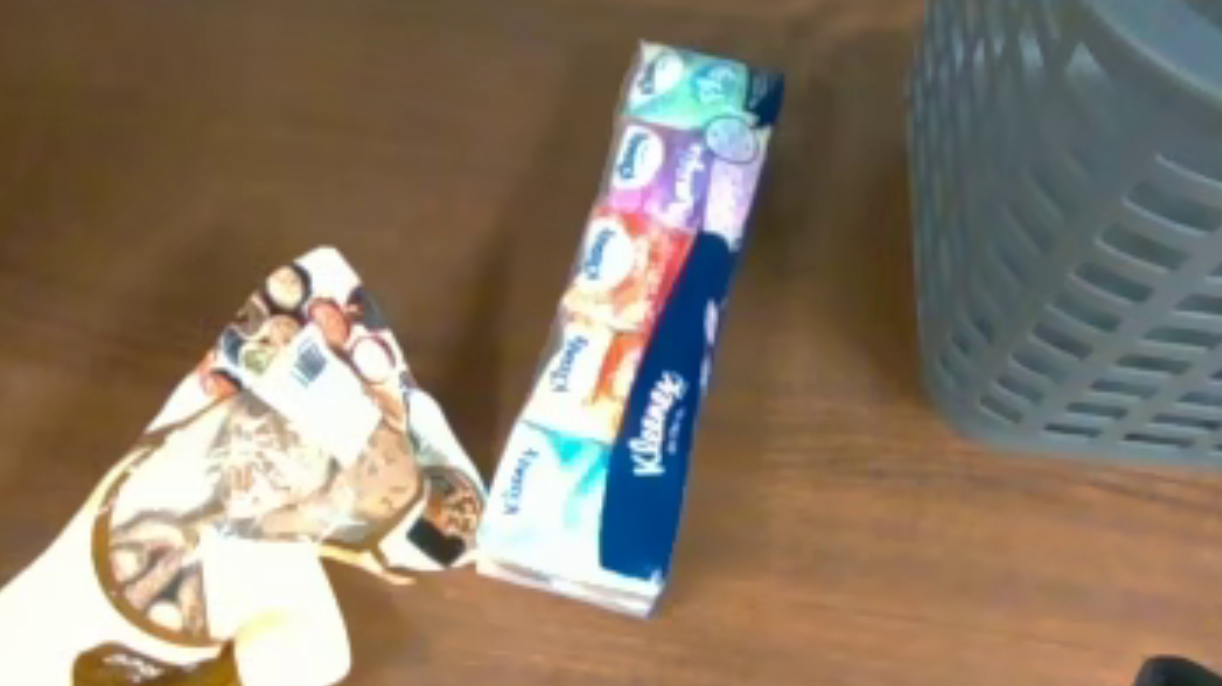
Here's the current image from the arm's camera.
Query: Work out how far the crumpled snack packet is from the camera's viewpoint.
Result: 0.439m
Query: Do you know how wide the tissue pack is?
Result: 0.068m
